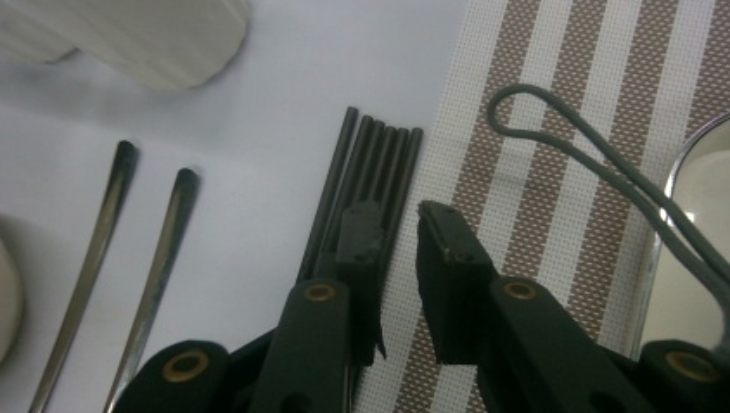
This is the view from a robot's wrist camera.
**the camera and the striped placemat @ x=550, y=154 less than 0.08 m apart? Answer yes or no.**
No.

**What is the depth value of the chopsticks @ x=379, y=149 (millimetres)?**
The camera is 138 mm from the chopsticks @ x=379, y=149.

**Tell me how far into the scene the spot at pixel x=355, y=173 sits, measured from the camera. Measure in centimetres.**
About 13.8 cm from the camera.

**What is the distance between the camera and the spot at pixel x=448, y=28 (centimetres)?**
14.3 cm, roughly.

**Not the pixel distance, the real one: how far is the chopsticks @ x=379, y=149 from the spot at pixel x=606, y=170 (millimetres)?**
~78 mm

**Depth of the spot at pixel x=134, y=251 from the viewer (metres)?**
0.151 m, roughly.

